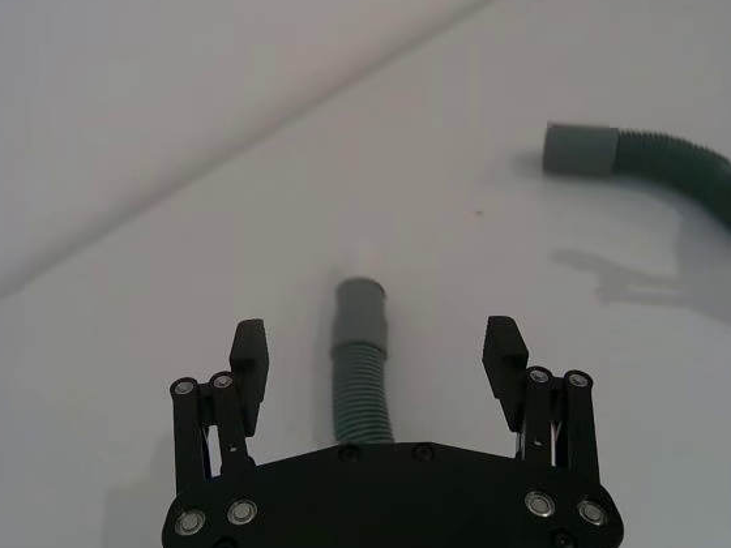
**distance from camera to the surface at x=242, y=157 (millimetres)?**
Approximately 315 mm

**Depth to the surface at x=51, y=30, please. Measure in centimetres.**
Approximately 22.1 cm

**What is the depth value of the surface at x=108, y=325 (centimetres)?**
Approximately 23.6 cm

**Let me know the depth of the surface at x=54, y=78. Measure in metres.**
Approximately 0.231 m

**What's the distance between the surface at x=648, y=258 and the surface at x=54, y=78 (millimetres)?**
Approximately 301 mm

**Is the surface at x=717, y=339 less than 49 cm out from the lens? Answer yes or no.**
Yes

